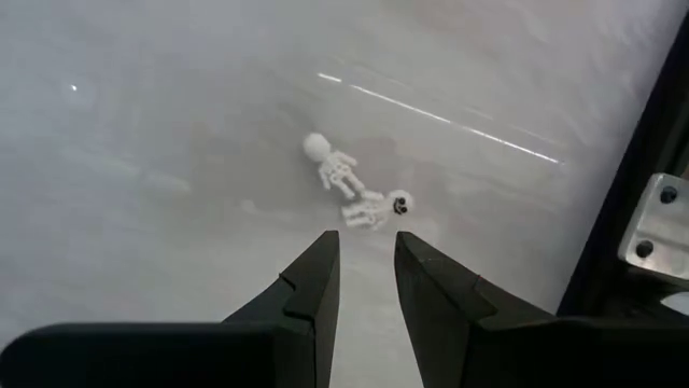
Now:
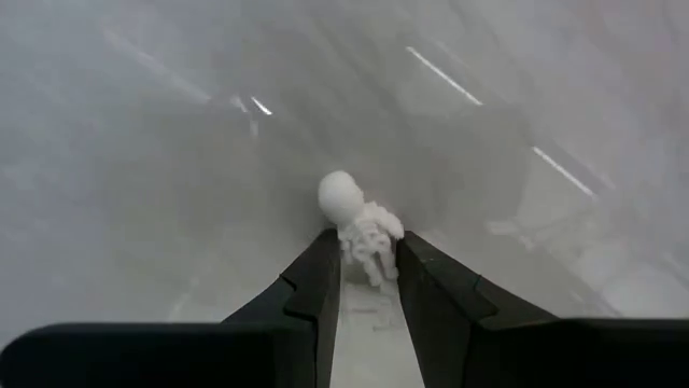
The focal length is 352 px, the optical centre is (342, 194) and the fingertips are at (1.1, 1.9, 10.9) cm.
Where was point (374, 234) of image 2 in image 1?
[339, 165]
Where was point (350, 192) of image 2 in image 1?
[324, 144]
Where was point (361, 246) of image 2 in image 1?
[334, 174]
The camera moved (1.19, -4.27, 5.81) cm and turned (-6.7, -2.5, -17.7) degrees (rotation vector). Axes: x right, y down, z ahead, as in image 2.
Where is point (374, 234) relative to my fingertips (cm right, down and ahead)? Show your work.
Same point in image 1: (339, 165)
Lens distortion: small
Corrected for the turn = (339, 165) rotated by (6.7, 2.5, 17.7) degrees = (370, 126)
Parallax in y = 126 − 234 = -108 px
Pixels from centre = 126 − 194 = -68 px
Depth = (focal length × move down − pixels from centre × move ahead) ÷ parallax = (352 × (-4.27) − (-68) × 5.81) ÷ (-108) = (-1503.04 − (-395.08)) ÷ (-108) = -1107.96 ÷ (-108) = 10.3 cm
Right of the camera = (x − centre x) × depth ÷ focal length = (374 − 342) × 10.3 ÷ 352 = 0.9 cm
Down from the camera = (y − centre y) × depth ÷ focal length = (234 − 194) × 10.3 ÷ 352 = 1.2 cm
From the fingertips = (right, down, depth) − fingertips = (0.9, 1.2, 10.3) − (1.1, 1.9, 10.9) = (-0.2, -0.7, -0.6) cm
Would closing now pinch that exact spot? yes
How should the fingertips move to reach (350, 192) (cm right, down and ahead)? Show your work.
Same point in image 1: (324, 144)
Lens distortion: small
Corrected for the turn = (324, 144) rotated by (6.7, 2.5, 17.7) degrees = (362, 101)
Parallax in y = 101 − 192 = -91 px
Pixels from centre = 101 − 194 = -93 px
Depth = (focal length × move down − pixels from centre × move ahead) ÷ parallax = (352 × (-4.27) − (-93) × 5.81) ÷ (-91) = (-1503.04 − (-540.33)) ÷ (-91) = -962.71 ÷ (-91) = 10.6 cm
Right of the camera = (x − centre x) × depth ÷ focal length = (350 − 342) × 10.6 ÷ 352 = 0.2 cm
Down from the camera = (y − centre y) × depth ÷ focal length = (192 − 194) × 10.6 ÷ 352 = -0.1 cm
From the fingertips = (right, down, depth) − fingertips = (0.2, -0.1, 10.6) − (1.1, 1.9, 10.9) = (-0.9, -2.0, -0.3) cm
Would closing now pinch that exact spot? no
